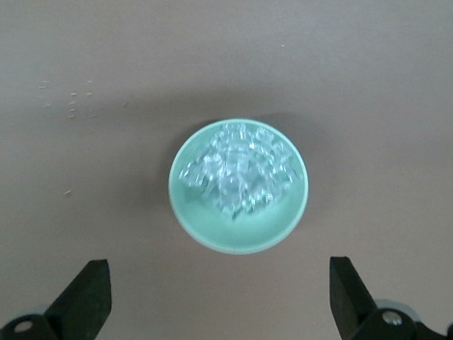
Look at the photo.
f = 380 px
(1) Left or right: which lateral move takes the gripper toward the green bowl at [254, 233]?
Solution: right
(2) In image coordinates, must the ice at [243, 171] move up or down to reach the green bowl at [254, 233]?
Solution: down
(3) Hey, can you tell whether the ice is left or right of the gripper in this picture?
Solution: right
